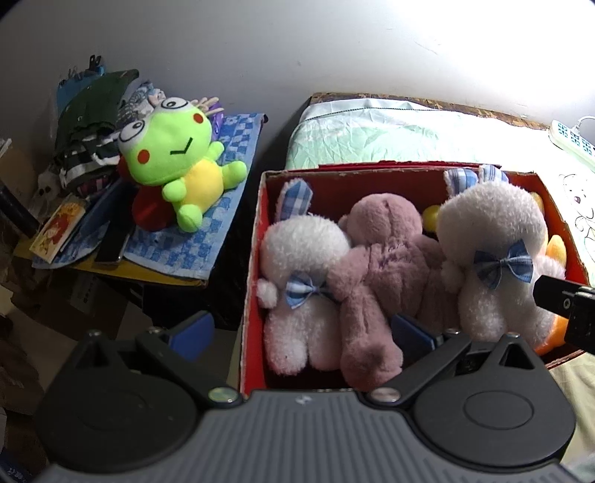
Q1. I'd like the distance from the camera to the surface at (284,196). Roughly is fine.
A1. 0.23 m

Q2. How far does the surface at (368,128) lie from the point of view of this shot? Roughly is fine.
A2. 0.47 m

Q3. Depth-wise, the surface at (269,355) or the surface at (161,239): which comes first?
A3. The surface at (269,355)

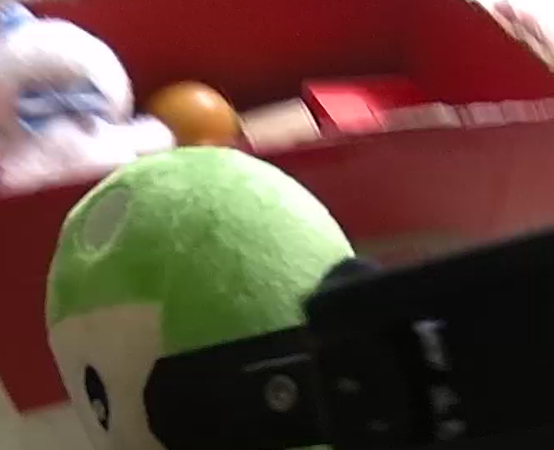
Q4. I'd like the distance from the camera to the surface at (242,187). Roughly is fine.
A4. 0.11 m

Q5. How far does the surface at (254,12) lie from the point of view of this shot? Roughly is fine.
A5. 0.39 m

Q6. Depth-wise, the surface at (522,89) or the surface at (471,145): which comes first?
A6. The surface at (471,145)

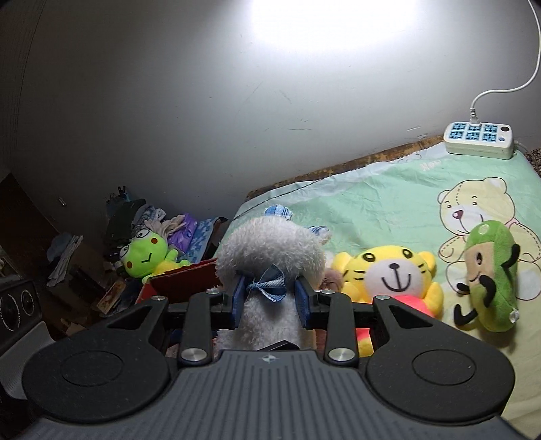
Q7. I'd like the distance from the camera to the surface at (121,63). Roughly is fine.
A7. 0.59 m

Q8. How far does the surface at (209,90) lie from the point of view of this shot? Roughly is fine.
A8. 0.61 m

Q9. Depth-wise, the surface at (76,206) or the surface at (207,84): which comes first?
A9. The surface at (207,84)

